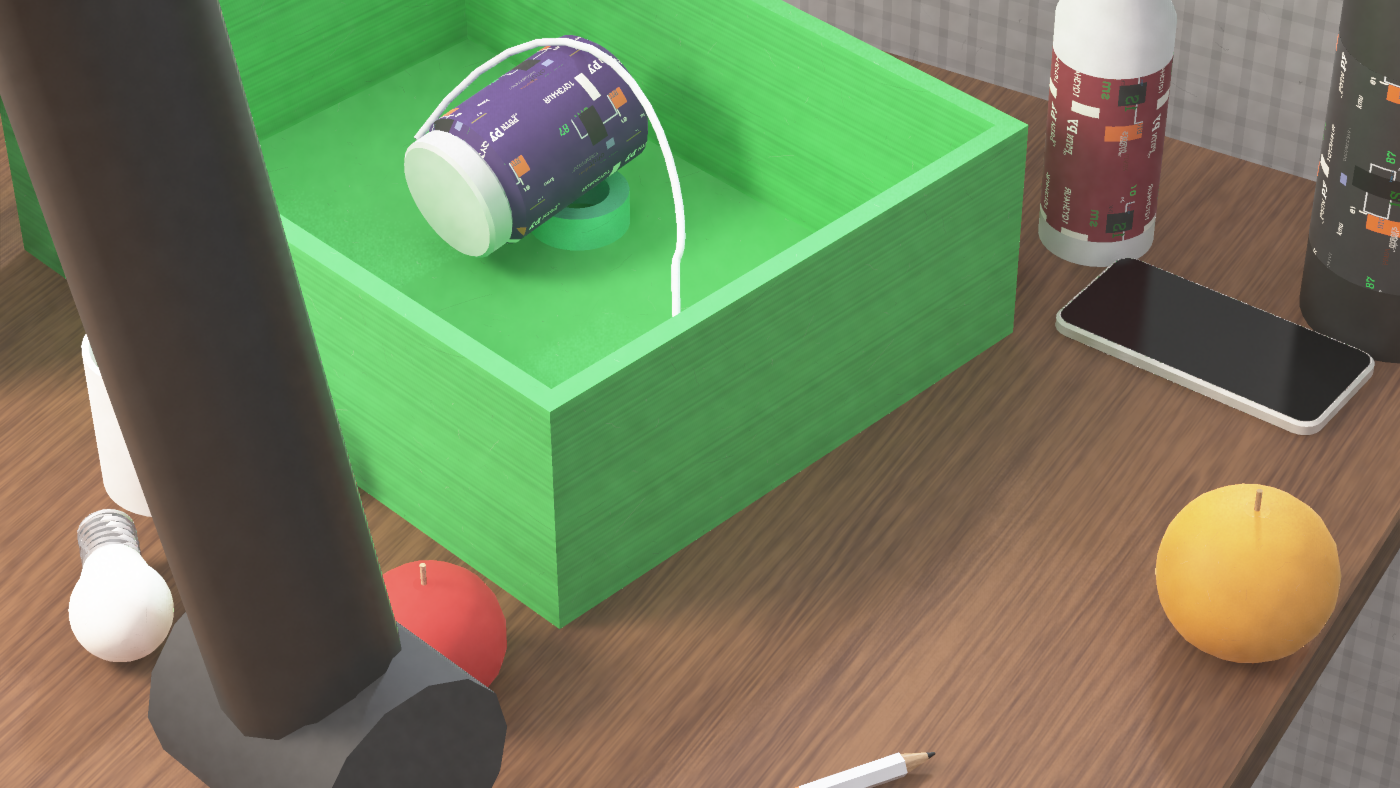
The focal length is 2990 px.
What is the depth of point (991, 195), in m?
1.388
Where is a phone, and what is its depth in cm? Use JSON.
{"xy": [1216, 345], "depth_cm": 143.5}
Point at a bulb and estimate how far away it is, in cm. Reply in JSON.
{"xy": [117, 592], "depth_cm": 125.1}
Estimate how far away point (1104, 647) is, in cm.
128.2
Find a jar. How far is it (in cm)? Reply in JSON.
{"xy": [525, 148], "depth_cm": 144.4}
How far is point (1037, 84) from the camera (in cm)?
199.3
